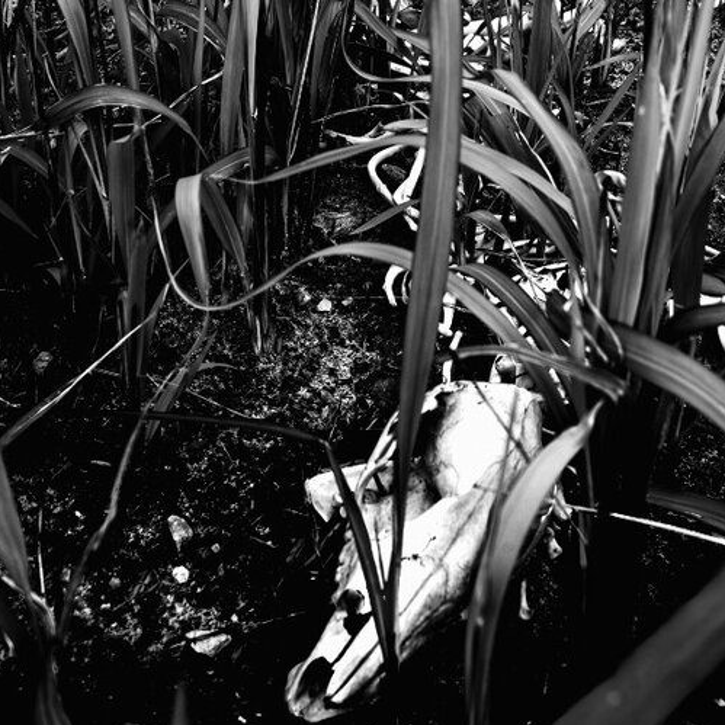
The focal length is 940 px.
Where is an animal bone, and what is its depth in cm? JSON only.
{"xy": [432, 535], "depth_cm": 98.4}
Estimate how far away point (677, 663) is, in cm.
48.2
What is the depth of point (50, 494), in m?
1.070
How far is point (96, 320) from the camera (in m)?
1.219
